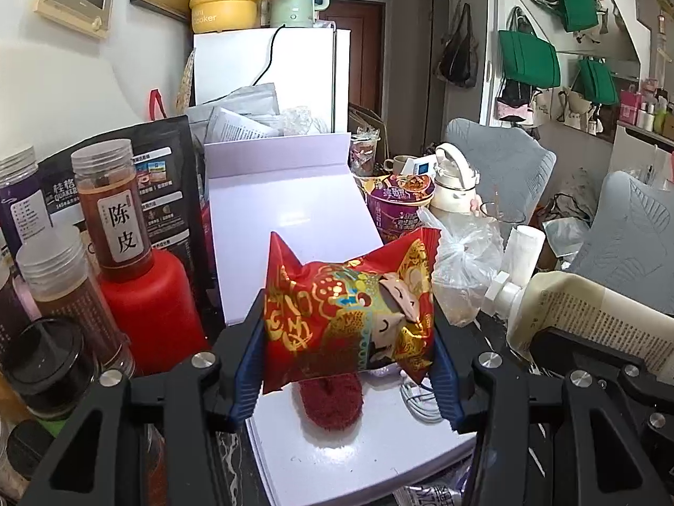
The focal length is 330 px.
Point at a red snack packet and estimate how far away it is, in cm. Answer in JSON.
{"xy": [334, 318], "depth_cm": 8.4}
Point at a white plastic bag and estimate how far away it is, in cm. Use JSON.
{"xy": [469, 256], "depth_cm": 40.3}
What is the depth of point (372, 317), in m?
0.086
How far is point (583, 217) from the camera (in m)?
1.602
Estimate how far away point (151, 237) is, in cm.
33.1
